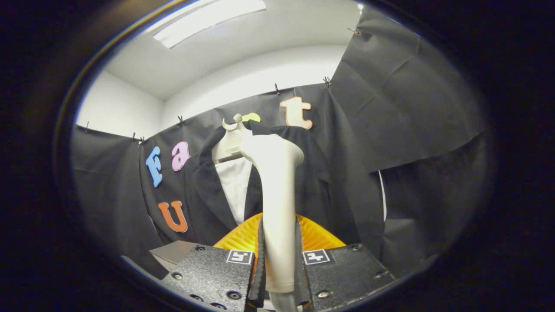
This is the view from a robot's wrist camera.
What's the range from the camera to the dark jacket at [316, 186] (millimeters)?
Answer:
282 millimeters
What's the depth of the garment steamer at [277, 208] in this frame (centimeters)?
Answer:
11.6 centimeters
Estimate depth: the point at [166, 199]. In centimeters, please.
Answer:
74.0 centimeters
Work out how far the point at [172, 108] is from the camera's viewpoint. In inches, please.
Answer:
46.2 inches
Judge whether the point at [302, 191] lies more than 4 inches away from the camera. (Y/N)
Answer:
Y
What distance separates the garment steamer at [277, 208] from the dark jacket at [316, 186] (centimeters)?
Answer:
18.4 centimeters
